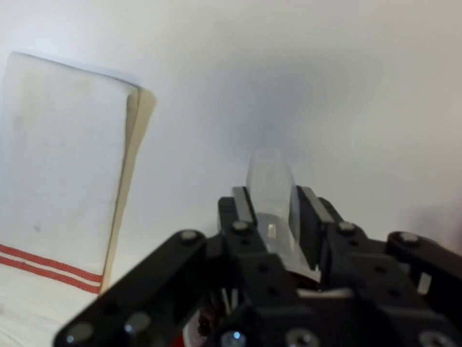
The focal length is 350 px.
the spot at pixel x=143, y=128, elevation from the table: 0.0 inches
